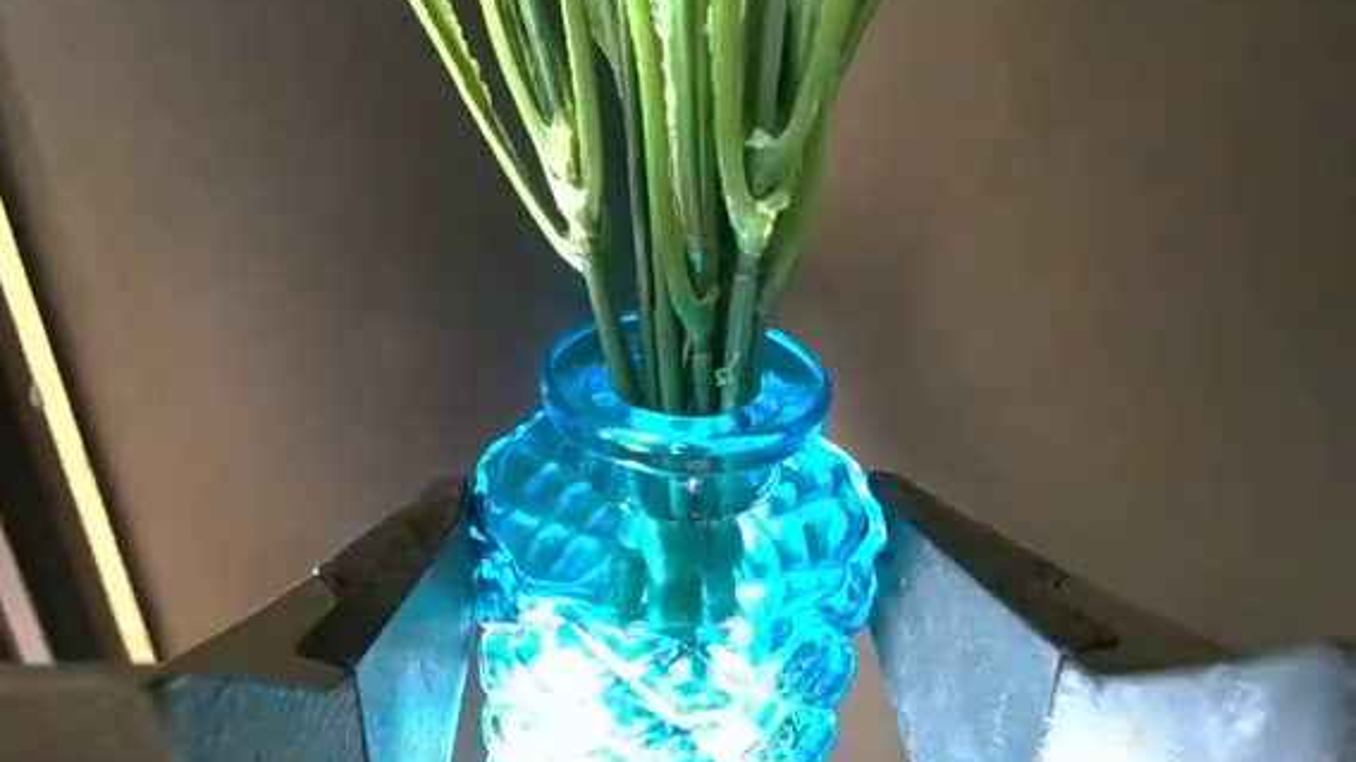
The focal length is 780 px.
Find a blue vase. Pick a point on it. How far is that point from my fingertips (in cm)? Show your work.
Where the fingertips would meet: at (669, 520), depth ≈ 11.0 cm
Blue vase: at (679, 531), depth ≈ 8.6 cm
Forward = object depth - fingertip depth = 8.6 - 11.0 = -2.4 cm
Right of the fingertips ≈ -0.1 cm
Down from the fingertips ≈ -0.3 cm
Straight-line distance = √(forward² + right² + down²) = √((-2.4)² + (-0.1)² + (-0.3)²) = 2.4 cm
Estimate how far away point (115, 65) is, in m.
0.141
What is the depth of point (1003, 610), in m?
0.068
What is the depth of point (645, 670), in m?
0.085
